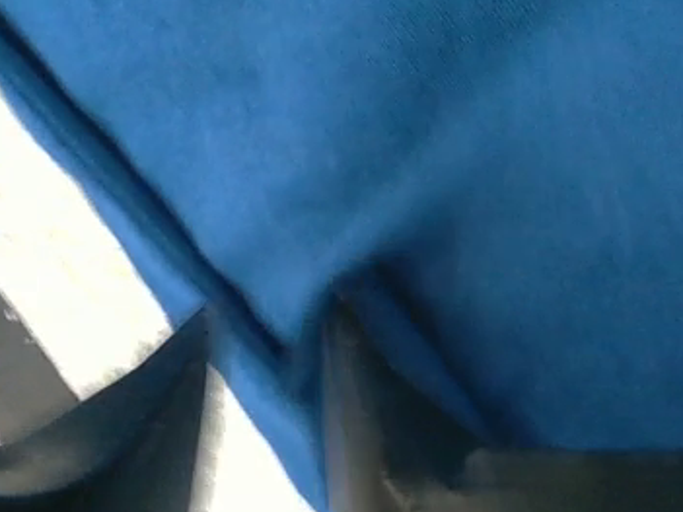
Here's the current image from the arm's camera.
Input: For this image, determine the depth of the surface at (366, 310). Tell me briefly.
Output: 0.163 meters or so.
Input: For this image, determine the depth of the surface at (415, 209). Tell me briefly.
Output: 0.147 meters or so.
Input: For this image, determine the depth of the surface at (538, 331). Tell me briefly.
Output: 0.146 meters or so.
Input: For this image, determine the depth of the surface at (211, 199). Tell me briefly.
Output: 0.184 meters or so.
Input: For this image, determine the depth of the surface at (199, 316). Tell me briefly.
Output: 0.136 meters or so.
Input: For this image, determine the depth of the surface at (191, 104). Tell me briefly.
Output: 0.169 meters or so.
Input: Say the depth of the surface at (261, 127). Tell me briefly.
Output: 0.161 meters or so.
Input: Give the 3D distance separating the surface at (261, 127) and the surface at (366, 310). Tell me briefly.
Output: roughly 0.045 meters
